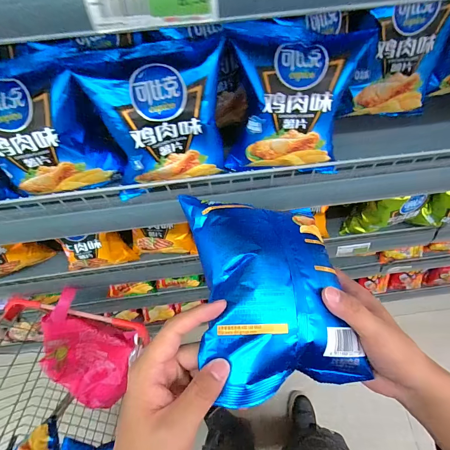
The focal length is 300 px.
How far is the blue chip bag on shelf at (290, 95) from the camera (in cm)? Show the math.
Edges: (293, 24), (293, 166)
Actual size ≈ 18.0 cm
Size in the image = 166 - 24 = 142 px
Distance from the camera = focal length · actual size / size in the image = 300 · 18.0 / 142 = 38.0 cm
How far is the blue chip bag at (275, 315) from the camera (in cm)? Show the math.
Edges: (193, 196), (243, 409)
Actual size ≈ 19.2 cm
Size in the image = √((243 - 193)² + (409 - 196)²) = 219 px
Distance from the camera = focal length · actual size / size in the image = 300 · 19.2 / 219 = 26.3 cm
